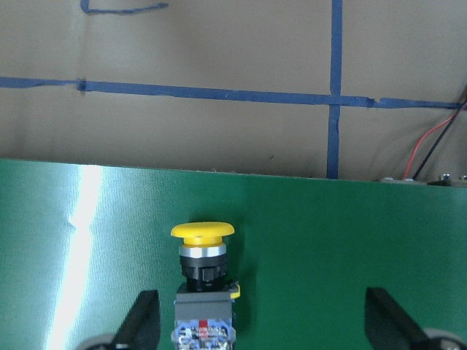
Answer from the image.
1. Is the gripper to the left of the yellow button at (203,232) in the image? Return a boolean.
false
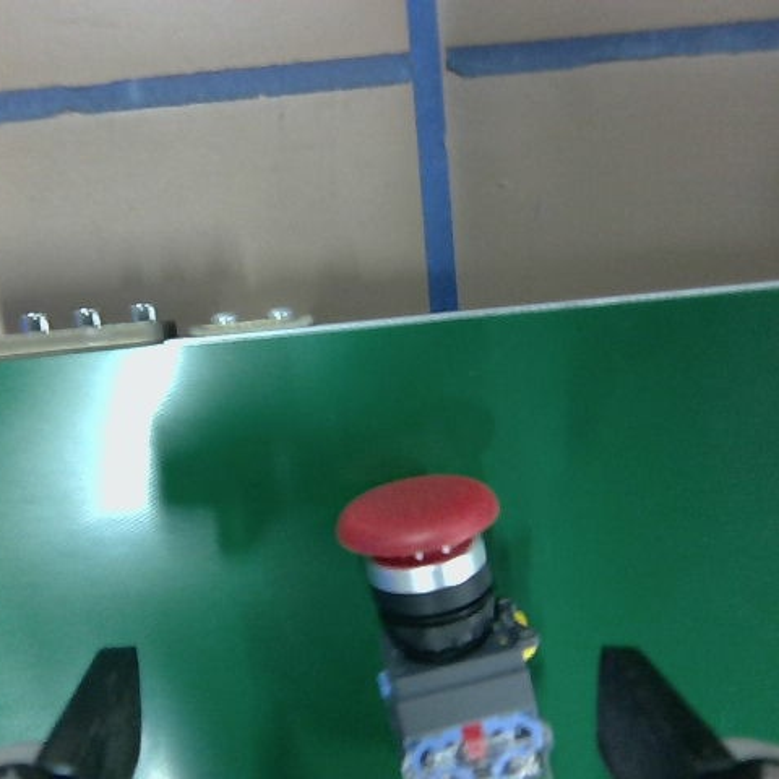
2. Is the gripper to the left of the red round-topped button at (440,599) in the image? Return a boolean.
true
